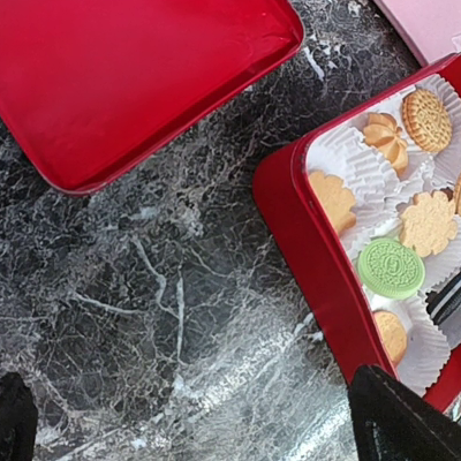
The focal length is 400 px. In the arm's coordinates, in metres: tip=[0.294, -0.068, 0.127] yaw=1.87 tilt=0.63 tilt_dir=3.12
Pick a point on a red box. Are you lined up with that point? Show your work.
Red box: at (311, 244)
Going straight down, the gripper lands at: (144, 324)
Gap right in the picture ≈ 0.076 m
Gap up in the picture ≈ 0.040 m
Picture right, in the arm's axes = (cos(yaw), sin(yaw)) = (cos(1.87), sin(1.87)) = (-0.295, 0.956)
Picture up, in the arm's axes = (-sin(yaw), cos(yaw)) = (-0.956, -0.295)
Move = gap right × picture right + gap up × picture up = 0.076 × (-0.295, 0.956) + 0.040 × (-0.956, -0.295) = (-0.061, 0.061) m
New position = tip + move = (0.294, -0.068) + (-0.061, 0.061) = (0.233, -0.007) m
Distance to move = √((-0.061)² + 0.061²) = 0.086 m
Lined up (within 0.02 m)? 0.086 ≥ 0.02, so no
